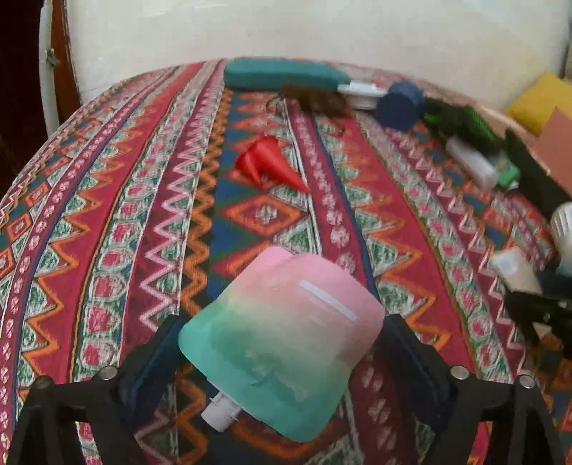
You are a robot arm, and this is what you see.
Input: When you look at this photo, can you tell me which of the two, the red cone or pixel column 248, row 135, is positioned farther away from the camera that took it? (Use "NOT_FOUND" if it's out of view.)
Output: Depth comparison of the red cone and pixel column 248, row 135: the farther is pixel column 248, row 135.
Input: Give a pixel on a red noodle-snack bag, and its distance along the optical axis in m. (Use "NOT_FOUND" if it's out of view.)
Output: NOT_FOUND
